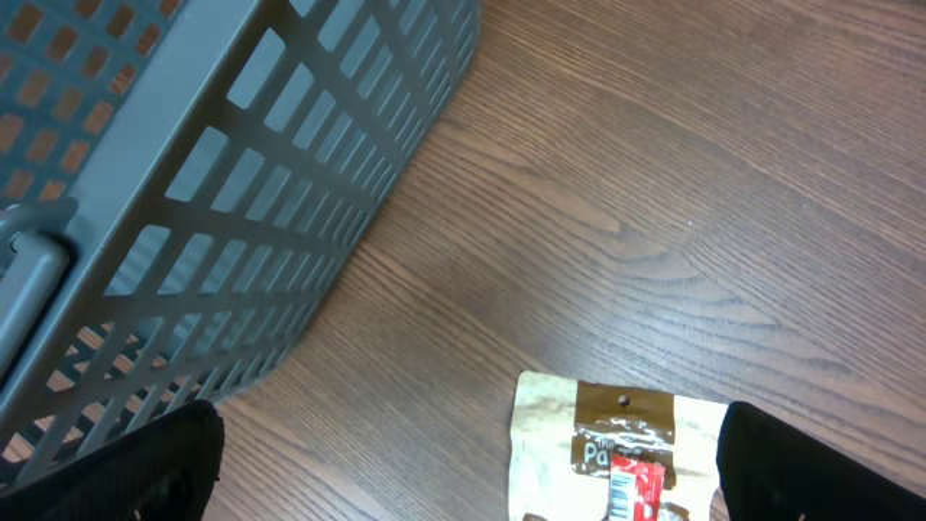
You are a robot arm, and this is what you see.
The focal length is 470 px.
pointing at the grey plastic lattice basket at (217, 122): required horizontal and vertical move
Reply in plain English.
In its own frame, the gripper should go toward the grey plastic lattice basket at (217, 122) by 7 cm left and 5 cm up.

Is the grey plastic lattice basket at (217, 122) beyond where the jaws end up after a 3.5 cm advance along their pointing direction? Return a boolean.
true

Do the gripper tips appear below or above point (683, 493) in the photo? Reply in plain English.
In the photo, the gripper tips are above point (683, 493).

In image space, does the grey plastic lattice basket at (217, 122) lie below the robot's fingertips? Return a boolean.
False.

